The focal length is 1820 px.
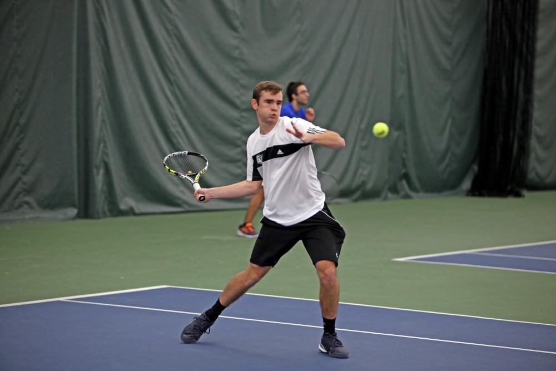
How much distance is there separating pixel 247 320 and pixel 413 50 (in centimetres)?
1953

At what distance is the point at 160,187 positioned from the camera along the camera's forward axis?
2299 cm

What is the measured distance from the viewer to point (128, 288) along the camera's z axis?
41.4 feet

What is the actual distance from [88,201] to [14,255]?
19.7ft

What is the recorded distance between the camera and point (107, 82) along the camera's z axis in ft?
71.3

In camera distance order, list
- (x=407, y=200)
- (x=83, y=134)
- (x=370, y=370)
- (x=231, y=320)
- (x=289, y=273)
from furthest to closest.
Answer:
(x=407, y=200), (x=83, y=134), (x=289, y=273), (x=231, y=320), (x=370, y=370)

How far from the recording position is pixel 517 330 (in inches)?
394

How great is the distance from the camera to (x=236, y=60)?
24.4 m

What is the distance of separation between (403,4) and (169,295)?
1757 centimetres

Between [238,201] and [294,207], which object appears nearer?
[294,207]

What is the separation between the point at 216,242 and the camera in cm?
1768

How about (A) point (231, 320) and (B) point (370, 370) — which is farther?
(A) point (231, 320)

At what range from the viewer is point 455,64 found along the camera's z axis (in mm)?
31150

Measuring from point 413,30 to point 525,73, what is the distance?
2.42 metres

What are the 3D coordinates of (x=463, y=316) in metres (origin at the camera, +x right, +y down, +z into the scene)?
(1.10, 0.78, 10.79)

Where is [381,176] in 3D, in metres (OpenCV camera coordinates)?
(1.63, -0.14, 28.70)

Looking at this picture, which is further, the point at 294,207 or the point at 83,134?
the point at 83,134

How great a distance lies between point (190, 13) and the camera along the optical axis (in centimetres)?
2331

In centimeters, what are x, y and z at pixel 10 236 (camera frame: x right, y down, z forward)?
(-267, 50, 1818)

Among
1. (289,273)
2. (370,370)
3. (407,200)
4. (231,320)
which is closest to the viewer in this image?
(370,370)

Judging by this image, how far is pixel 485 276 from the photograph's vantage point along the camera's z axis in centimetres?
1395

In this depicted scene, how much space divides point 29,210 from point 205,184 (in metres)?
3.65

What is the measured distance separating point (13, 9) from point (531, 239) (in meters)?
6.27
